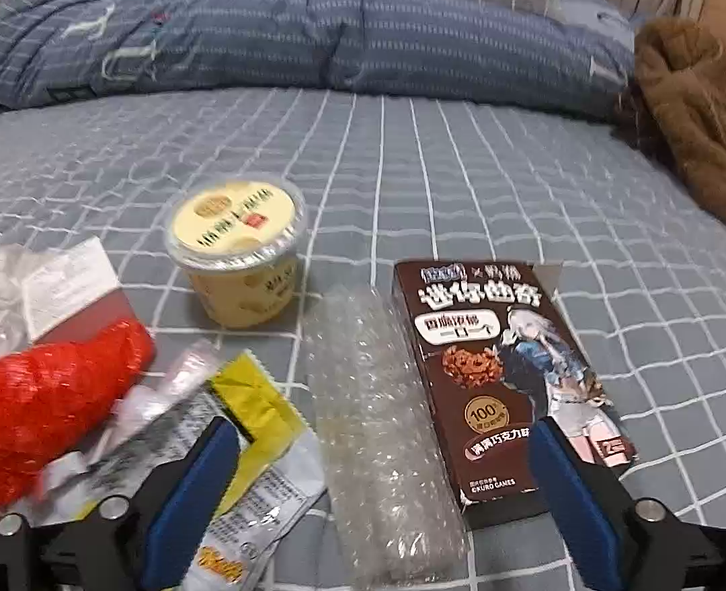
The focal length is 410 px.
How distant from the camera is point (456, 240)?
0.337 metres

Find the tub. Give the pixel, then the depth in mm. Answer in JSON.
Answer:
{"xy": [238, 248], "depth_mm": 210}

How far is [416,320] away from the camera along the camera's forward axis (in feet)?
0.687

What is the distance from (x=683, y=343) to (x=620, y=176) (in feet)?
1.256

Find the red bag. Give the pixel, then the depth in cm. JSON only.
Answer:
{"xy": [34, 408], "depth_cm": 14.7}

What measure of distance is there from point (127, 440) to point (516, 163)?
516mm

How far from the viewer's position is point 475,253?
325 millimetres

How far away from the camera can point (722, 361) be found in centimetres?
23.9

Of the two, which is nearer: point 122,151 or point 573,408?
point 573,408

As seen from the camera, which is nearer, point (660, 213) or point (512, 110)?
point (660, 213)

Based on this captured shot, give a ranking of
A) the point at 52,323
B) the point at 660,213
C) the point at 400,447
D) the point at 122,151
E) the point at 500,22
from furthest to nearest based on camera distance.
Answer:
1. the point at 500,22
2. the point at 122,151
3. the point at 660,213
4. the point at 52,323
5. the point at 400,447

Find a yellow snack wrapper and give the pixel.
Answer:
[244,479]

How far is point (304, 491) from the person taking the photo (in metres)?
0.178

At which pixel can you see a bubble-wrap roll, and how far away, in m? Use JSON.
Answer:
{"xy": [383, 428], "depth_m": 0.159}

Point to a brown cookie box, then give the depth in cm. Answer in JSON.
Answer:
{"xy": [503, 382], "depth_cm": 17.9}

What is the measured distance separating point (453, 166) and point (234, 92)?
45.5 cm

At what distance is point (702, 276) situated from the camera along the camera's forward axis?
1.054 feet

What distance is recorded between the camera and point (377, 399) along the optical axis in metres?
0.170

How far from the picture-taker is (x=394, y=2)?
23.80 inches

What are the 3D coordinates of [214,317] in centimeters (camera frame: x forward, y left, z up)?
(24.9, 9.3, -1.3)

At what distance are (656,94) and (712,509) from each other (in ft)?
2.314

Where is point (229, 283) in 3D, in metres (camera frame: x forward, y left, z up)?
(0.219, 0.073, 0.007)
